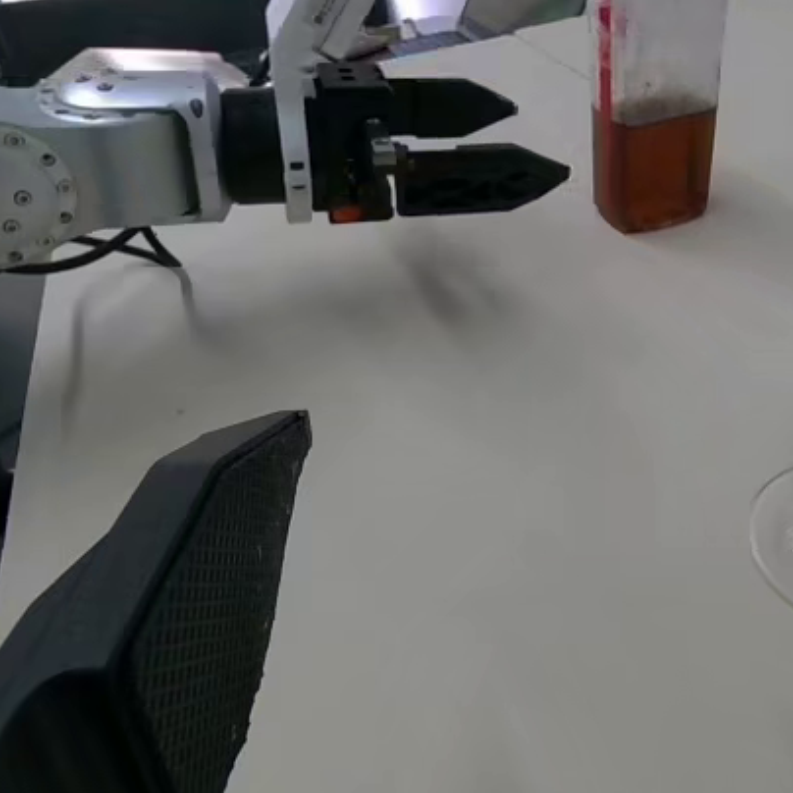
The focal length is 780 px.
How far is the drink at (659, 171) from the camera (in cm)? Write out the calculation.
Real size ≈ 5.9 cm
Endpoints: (595, 171), (709, 171)
Size in the image = 709 − 595 = 114 px
Distance = focal length × real size / size in the image = 780 × 5.9 / 114 = 40.4 cm
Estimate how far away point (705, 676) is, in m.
0.206
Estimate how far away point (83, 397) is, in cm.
33.2
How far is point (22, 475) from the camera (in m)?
0.297
